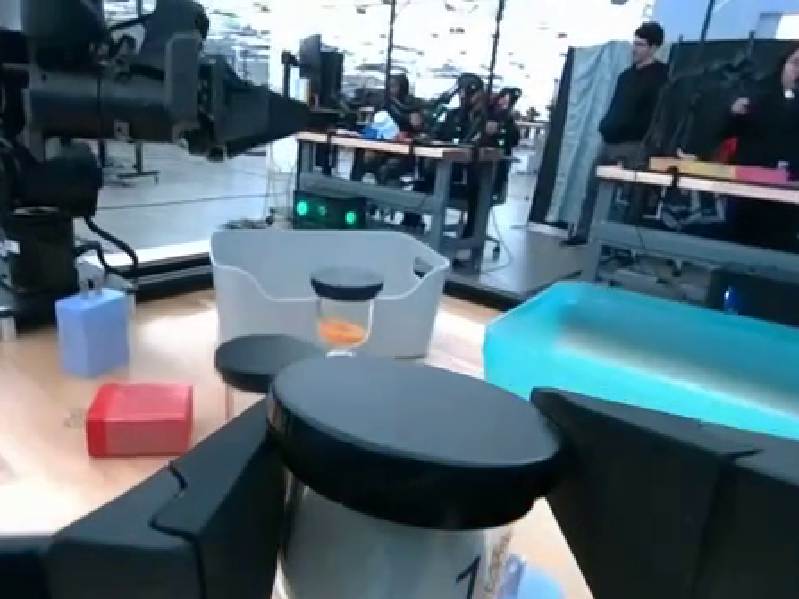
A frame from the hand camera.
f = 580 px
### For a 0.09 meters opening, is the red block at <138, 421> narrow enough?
yes

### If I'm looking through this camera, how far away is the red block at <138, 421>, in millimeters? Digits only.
330

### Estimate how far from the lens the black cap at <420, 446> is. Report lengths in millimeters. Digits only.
76

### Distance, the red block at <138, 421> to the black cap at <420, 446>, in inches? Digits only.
11.5

